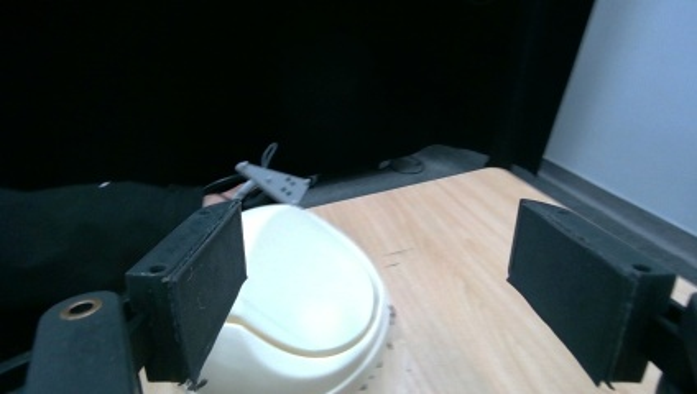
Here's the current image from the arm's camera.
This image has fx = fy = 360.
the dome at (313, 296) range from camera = 0.6 ft
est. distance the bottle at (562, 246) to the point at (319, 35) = no bottle visible
